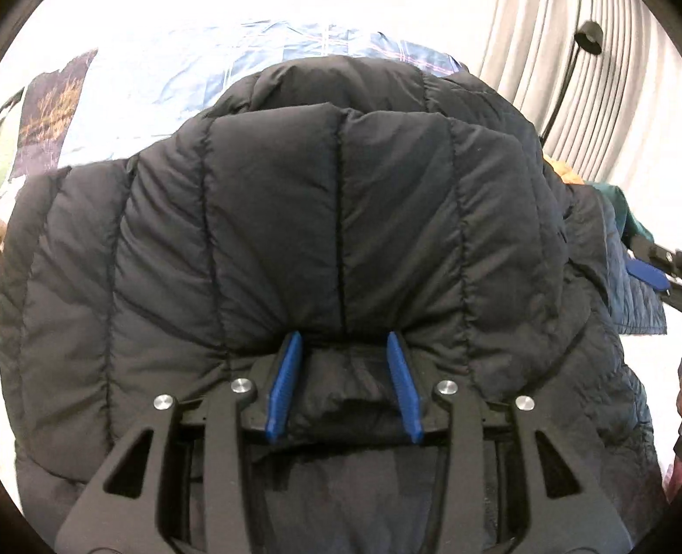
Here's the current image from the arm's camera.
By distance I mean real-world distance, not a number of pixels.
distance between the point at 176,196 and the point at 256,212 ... 0.043m
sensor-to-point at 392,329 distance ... 0.110m
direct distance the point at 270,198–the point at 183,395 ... 0.091m
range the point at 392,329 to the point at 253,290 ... 0.060m
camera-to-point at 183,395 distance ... 0.092m
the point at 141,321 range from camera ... 0.105m
